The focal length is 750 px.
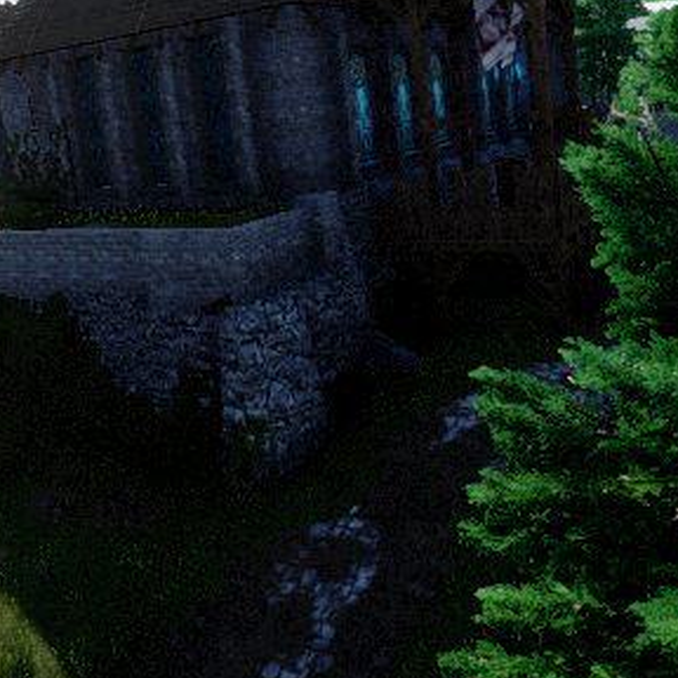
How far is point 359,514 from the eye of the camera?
56.4 feet

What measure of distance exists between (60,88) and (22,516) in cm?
1546

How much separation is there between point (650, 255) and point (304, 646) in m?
11.7

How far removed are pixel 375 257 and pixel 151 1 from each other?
1152 cm

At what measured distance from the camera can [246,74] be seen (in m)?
22.6

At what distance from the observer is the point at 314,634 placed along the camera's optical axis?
15172 mm

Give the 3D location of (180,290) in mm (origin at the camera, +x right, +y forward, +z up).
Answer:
(-4257, 20836, 1476)

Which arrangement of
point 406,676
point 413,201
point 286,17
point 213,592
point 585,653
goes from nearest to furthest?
point 585,653
point 406,676
point 213,592
point 286,17
point 413,201

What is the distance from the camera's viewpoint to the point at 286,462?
19.3m

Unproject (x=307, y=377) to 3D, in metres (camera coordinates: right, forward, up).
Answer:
(-0.76, 19.73, -0.81)

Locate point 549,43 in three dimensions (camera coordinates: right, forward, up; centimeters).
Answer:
(1218, 4053, 1714)

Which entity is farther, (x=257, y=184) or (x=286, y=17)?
(x=257, y=184)

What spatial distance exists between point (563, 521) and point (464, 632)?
8.52 meters

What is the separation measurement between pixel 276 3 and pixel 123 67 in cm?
720

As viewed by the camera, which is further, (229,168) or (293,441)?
(229,168)

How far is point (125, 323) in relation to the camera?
2233 cm

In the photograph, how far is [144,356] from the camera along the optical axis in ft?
72.5

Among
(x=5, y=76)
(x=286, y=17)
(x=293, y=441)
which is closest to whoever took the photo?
(x=293, y=441)

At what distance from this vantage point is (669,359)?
4.93 metres

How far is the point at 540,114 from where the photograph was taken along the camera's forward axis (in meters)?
20.2

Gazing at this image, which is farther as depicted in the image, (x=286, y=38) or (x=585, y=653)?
(x=286, y=38)

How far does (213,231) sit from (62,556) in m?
8.19

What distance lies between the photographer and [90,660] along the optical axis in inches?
652
